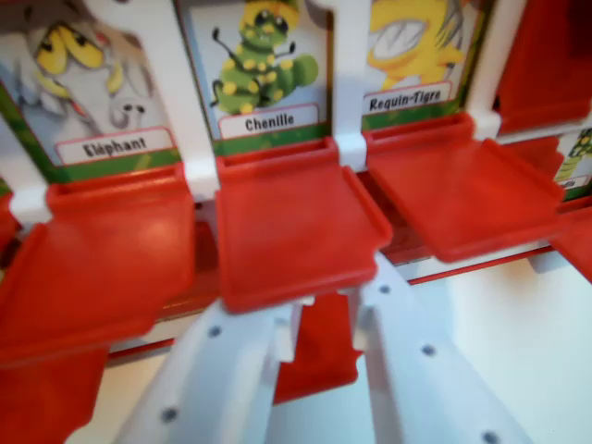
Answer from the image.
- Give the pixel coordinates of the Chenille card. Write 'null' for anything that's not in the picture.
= (264, 70)
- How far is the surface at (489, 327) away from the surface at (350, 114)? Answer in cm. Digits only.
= 10
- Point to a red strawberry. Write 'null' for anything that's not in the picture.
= null
